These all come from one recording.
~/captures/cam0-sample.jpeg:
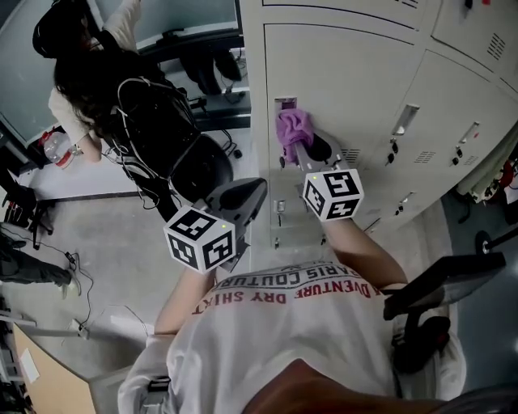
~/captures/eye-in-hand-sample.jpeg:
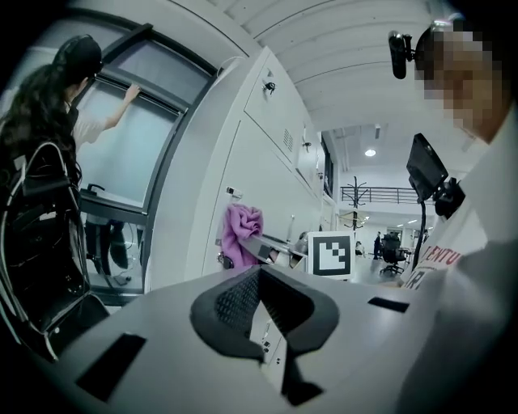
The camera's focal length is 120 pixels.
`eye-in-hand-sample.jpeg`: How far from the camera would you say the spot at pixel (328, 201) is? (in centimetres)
166.6
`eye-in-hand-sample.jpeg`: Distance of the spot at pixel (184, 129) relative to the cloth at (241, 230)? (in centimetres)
95.4
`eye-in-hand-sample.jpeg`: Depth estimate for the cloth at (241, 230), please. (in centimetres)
19.0
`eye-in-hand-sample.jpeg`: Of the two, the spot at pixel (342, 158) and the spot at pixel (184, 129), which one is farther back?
spot at pixel (342, 158)
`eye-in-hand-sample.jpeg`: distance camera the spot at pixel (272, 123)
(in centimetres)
32.3
